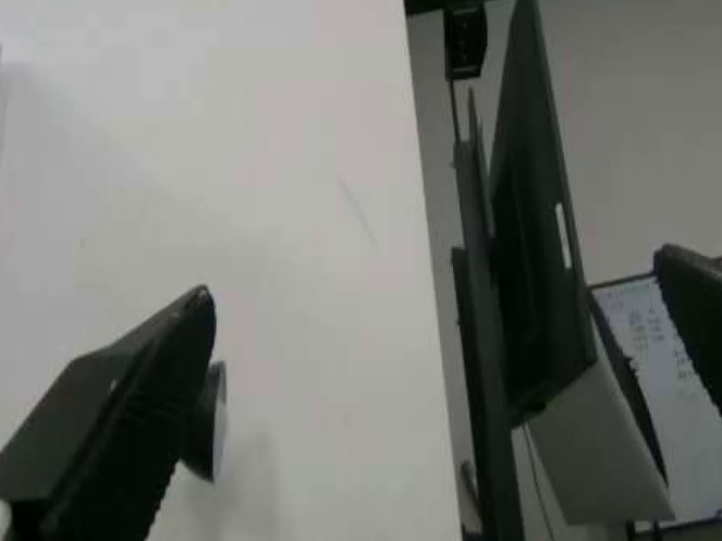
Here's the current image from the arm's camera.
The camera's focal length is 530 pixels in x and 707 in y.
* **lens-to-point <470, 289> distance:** 1040 mm
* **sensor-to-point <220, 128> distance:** 1032 mm
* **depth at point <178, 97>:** 1059 mm
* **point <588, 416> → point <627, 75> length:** 2329 mm
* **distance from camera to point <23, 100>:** 1108 mm
